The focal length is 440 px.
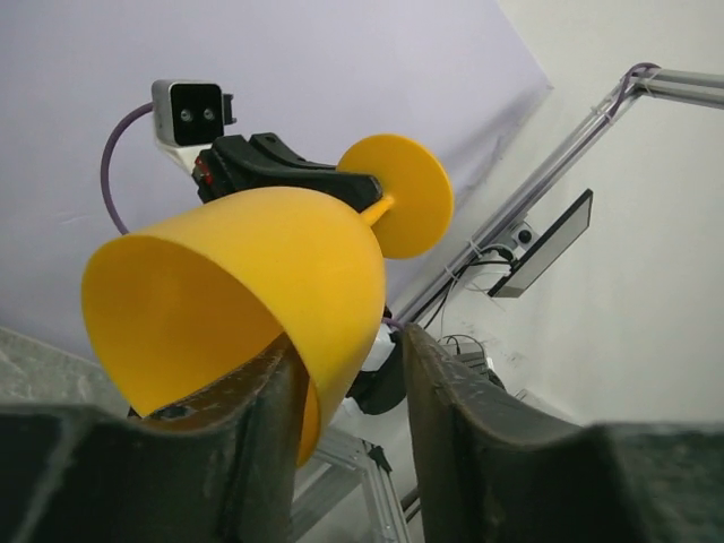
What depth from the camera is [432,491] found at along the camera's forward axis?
0.276 ft

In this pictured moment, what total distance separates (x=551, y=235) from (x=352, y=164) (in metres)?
0.47

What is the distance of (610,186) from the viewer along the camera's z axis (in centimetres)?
99.9

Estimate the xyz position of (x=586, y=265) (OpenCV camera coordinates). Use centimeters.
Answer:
(56.0, -2.3, 109.4)

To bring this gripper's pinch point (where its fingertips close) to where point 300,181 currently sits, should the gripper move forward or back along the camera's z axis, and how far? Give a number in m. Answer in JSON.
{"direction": "forward", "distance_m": 0.118}

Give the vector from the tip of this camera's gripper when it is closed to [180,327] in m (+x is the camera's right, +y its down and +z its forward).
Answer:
(-0.067, 0.001, 0.013)

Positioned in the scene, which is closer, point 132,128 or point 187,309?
point 187,309

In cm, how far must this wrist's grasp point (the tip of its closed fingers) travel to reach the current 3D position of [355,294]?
1.5

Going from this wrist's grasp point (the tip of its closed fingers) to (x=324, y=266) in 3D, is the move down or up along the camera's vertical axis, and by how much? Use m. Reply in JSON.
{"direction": "up", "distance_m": 0.021}

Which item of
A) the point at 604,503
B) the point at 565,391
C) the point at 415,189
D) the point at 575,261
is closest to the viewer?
the point at 604,503

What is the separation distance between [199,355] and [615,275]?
1.21m

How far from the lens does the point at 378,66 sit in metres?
0.68

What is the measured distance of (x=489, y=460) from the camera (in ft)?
0.16

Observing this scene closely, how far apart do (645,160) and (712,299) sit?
1.901 feet

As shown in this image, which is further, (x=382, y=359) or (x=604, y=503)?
(x=382, y=359)

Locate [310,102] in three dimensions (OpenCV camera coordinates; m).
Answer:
(-0.077, -0.262, 0.672)

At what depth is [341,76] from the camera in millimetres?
667

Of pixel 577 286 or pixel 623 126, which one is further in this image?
pixel 577 286

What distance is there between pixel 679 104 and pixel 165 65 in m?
1.02

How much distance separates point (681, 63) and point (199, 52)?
36.48 inches

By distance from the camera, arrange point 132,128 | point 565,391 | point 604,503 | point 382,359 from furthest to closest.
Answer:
point 565,391
point 132,128
point 382,359
point 604,503

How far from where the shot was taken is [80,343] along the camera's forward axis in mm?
759

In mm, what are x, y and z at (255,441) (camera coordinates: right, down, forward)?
(-18, 29, 77)

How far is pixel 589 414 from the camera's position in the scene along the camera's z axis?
1373 millimetres

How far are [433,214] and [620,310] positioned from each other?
1.17 meters

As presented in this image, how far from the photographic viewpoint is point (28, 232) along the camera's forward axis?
65.2cm

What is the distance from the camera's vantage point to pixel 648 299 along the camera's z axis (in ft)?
3.96
